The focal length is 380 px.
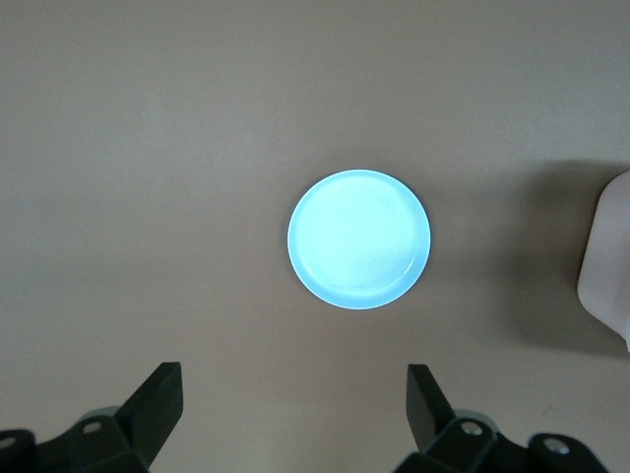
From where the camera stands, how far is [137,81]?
1.629ft

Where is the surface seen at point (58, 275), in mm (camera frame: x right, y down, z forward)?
(-382, 51, 557)

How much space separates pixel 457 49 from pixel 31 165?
58.7 cm

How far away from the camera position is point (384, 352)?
21.45 inches

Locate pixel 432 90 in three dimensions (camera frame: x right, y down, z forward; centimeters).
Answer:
(14.3, -18.8, 47.4)

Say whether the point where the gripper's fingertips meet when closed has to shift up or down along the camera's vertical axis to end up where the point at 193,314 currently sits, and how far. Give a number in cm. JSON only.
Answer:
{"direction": "down", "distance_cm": 4.5}

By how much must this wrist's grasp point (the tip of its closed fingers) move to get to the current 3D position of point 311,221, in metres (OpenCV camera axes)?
(0.002, -0.088, 0.342)

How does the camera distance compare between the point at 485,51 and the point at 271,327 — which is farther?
the point at 271,327

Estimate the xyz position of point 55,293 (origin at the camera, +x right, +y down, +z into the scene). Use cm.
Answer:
(-39.1, 7.8, 56.3)

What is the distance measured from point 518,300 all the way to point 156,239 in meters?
0.509

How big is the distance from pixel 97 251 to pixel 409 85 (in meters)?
0.485

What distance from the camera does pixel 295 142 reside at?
0.498 m

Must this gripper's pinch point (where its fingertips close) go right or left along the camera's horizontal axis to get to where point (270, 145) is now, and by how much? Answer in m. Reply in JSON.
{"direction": "left", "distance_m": 0.052}

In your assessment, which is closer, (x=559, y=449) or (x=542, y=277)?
(x=559, y=449)

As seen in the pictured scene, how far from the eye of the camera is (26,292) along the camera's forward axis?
56.6cm

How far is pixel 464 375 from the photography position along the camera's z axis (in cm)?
54.4

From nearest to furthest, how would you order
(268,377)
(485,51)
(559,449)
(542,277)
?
1. (559,449)
2. (485,51)
3. (542,277)
4. (268,377)

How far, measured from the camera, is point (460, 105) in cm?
47.5

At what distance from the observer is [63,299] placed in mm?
564

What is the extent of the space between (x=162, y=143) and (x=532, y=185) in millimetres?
488

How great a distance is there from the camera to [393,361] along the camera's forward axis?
21.52 inches

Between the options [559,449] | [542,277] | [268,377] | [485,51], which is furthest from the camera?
[268,377]

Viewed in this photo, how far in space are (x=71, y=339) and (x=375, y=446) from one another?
1.609ft

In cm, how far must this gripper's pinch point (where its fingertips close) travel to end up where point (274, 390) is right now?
43.9

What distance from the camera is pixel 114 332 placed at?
0.568 m

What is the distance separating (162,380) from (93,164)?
1.610 ft

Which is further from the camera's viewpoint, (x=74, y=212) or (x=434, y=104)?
(x=74, y=212)
